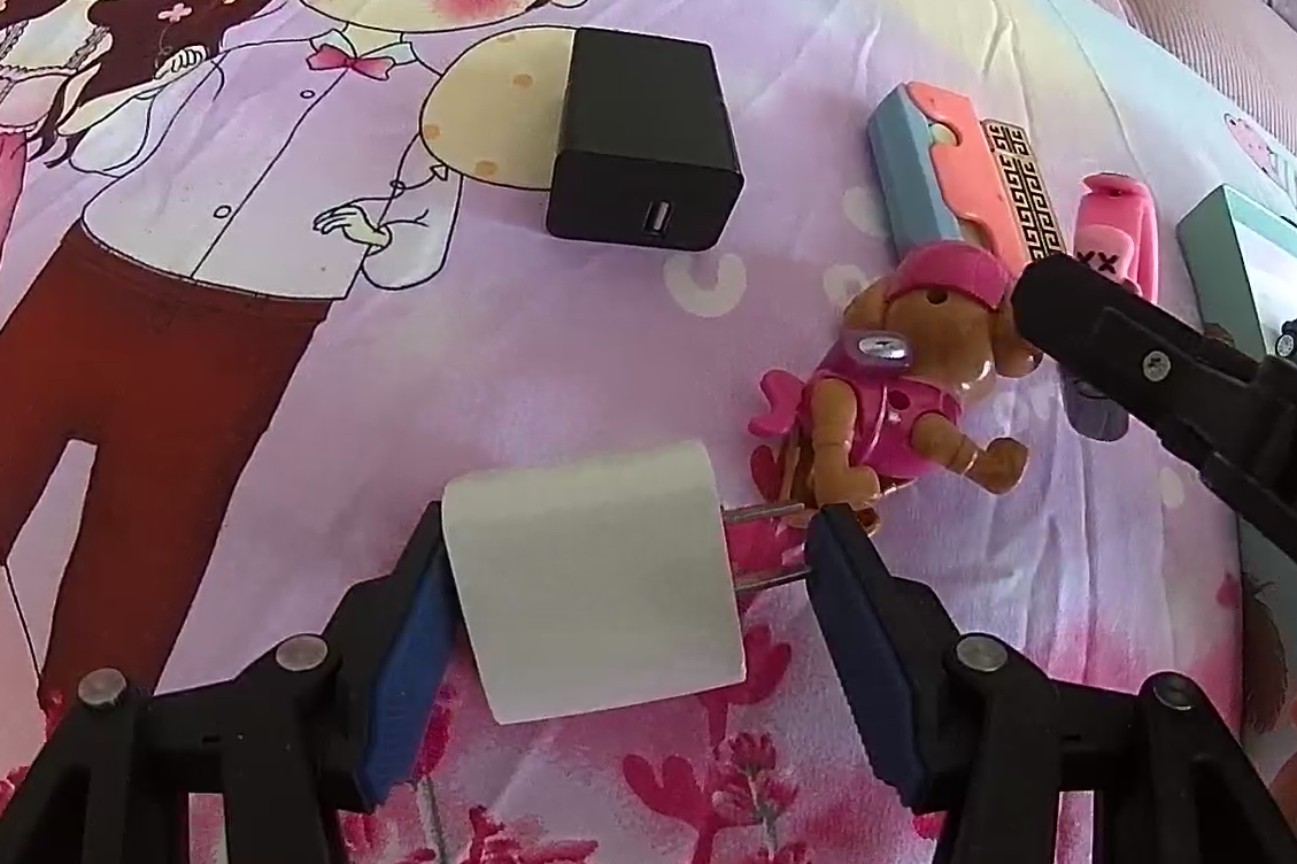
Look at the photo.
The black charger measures 40 mm across.
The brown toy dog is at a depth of 146 mm.
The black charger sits 151 mm from the camera.
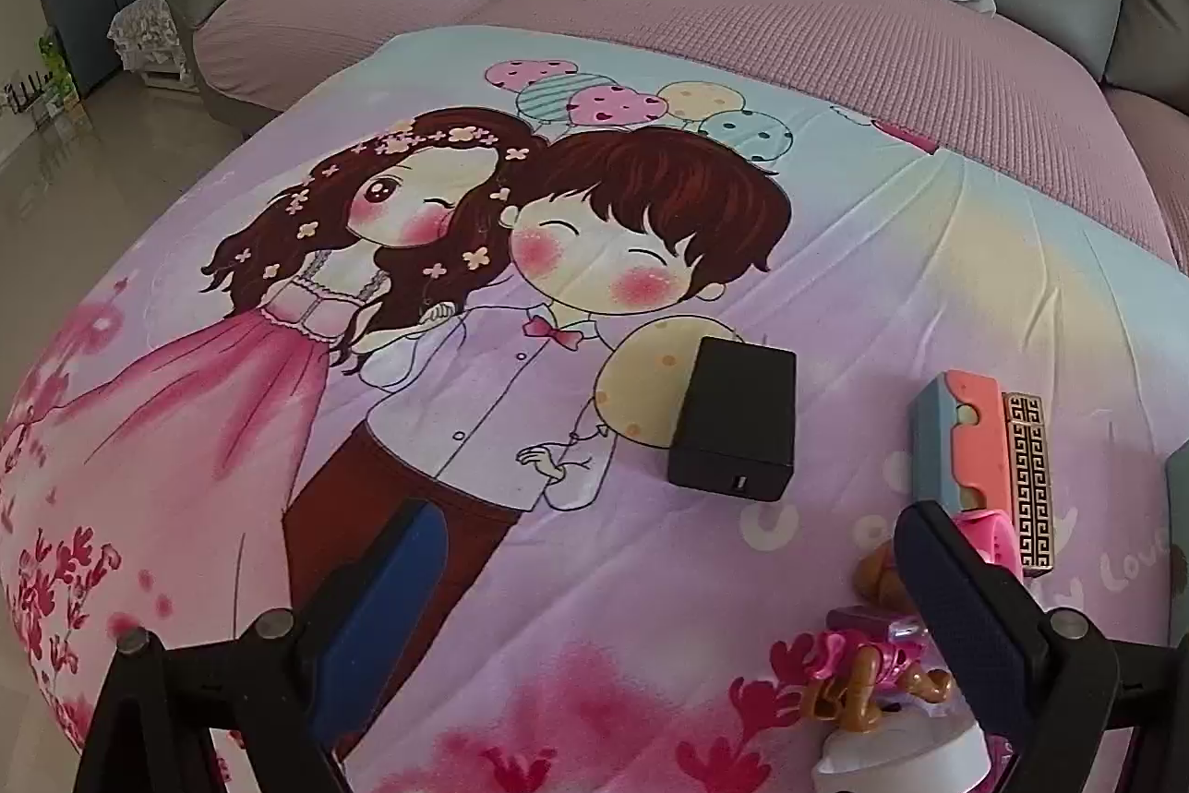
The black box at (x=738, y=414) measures 39 mm across.
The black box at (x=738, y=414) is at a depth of 191 mm.
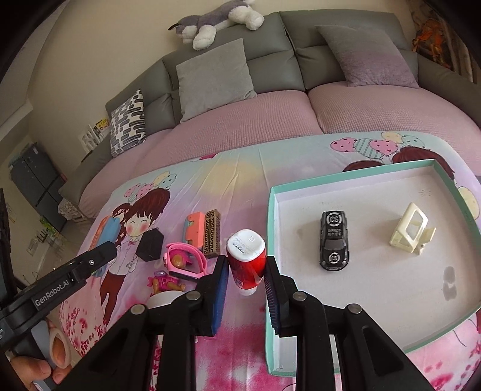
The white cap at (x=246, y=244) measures 20 mm across.
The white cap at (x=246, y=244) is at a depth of 102 mm.
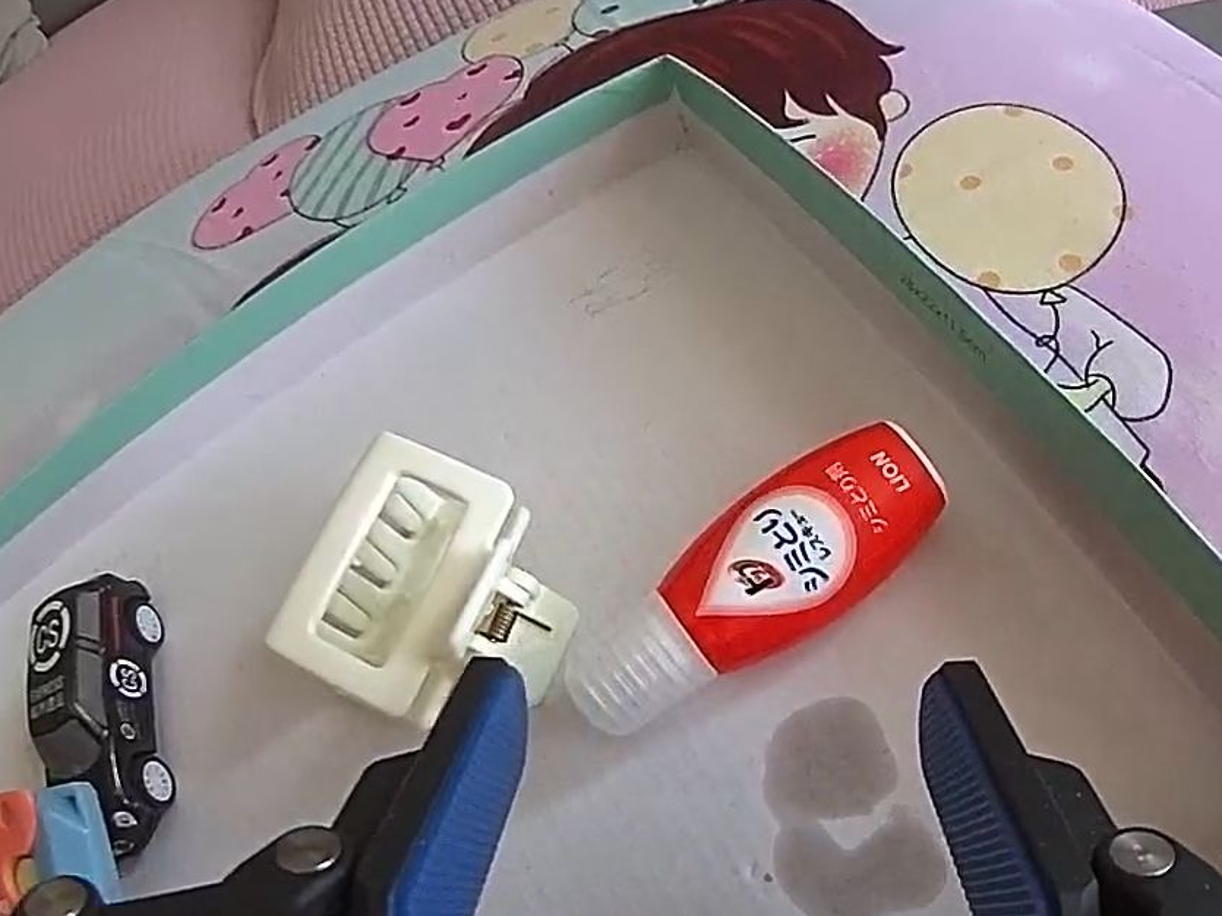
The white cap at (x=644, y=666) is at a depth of 151 mm.
